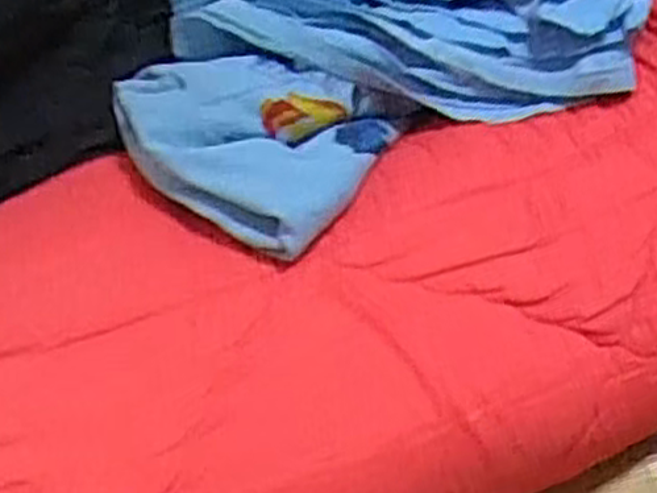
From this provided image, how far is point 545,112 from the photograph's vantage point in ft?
2.708

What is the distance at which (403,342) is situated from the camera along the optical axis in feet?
2.305

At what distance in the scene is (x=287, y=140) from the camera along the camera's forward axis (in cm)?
82.7

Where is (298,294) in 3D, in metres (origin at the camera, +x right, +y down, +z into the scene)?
(-0.022, 0.036, 0.724)

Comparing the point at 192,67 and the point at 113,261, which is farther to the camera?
the point at 192,67

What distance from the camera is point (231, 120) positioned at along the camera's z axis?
804 mm

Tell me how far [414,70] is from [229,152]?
7.25 inches

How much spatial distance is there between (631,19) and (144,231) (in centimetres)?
43.8

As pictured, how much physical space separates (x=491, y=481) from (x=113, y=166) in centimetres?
39.8

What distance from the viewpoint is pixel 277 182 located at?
775 millimetres

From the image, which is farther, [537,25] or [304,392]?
[537,25]

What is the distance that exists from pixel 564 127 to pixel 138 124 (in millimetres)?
356

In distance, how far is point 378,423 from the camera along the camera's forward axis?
0.676 metres

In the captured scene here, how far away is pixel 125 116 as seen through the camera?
2.705ft

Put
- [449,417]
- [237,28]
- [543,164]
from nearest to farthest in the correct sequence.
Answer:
1. [449,417]
2. [543,164]
3. [237,28]

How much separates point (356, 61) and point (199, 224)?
21.2 centimetres

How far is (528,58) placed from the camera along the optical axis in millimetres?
839

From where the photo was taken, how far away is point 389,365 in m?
0.697

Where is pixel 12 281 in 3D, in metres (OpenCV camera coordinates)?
(-0.224, 0.025, 0.703)

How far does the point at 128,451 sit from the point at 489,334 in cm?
26.6

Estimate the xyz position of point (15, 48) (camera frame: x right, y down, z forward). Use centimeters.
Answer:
(-27.1, -17.2, 85.2)

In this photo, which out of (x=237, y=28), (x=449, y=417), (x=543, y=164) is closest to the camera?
(x=449, y=417)
